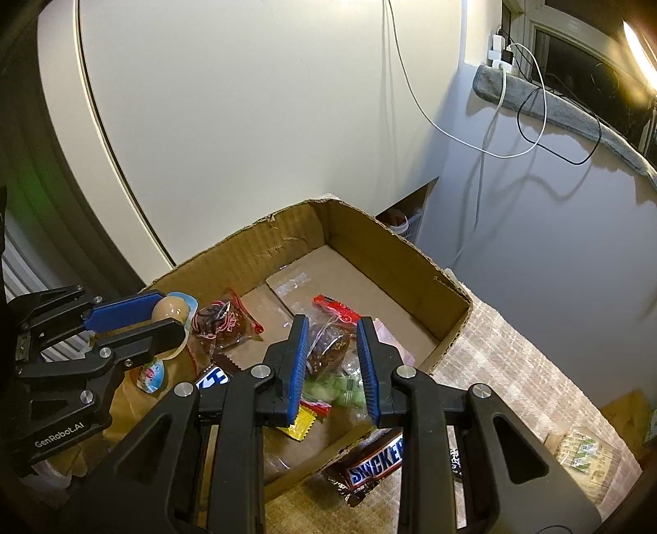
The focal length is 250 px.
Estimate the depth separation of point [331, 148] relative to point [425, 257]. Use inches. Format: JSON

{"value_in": 5.8}

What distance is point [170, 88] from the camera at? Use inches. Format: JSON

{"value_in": 5.8}

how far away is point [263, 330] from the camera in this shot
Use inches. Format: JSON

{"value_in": 8.0}

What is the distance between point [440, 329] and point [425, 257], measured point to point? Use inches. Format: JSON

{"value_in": 2.4}

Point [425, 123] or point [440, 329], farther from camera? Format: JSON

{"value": "point [425, 123]"}

